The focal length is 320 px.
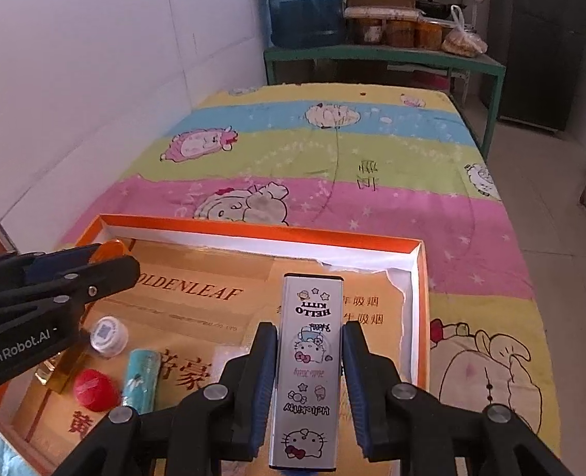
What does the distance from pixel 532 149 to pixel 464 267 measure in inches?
69.25

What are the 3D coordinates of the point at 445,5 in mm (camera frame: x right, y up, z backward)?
(946, 1509, -1455)

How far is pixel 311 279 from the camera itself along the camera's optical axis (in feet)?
0.430

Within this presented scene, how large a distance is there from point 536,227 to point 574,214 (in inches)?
11.82

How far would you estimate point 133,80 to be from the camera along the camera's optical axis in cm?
41.5

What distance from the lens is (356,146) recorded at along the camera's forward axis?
1.261ft

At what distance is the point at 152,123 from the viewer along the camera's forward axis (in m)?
0.483

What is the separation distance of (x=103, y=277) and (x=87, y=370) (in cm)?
9.7

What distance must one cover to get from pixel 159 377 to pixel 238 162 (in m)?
0.273

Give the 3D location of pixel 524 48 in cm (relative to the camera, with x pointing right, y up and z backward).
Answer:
(134.3, 115.0, -125.2)

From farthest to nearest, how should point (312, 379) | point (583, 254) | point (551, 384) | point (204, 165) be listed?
point (583, 254), point (204, 165), point (551, 384), point (312, 379)

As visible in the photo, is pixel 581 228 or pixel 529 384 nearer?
pixel 529 384

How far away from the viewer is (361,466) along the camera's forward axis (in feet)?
0.444

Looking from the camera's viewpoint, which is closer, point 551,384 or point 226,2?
point 551,384

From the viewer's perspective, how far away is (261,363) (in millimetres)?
90

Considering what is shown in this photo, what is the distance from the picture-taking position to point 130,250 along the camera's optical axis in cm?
28.1

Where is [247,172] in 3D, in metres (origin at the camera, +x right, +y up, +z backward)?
(-0.052, 0.075, -0.359)

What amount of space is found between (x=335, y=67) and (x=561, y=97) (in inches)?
59.74

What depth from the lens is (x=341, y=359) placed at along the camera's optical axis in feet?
0.365

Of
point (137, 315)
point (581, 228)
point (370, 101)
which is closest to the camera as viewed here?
point (137, 315)

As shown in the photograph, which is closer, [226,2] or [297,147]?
[297,147]

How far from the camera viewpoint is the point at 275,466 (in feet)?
0.304

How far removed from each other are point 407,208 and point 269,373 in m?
0.235
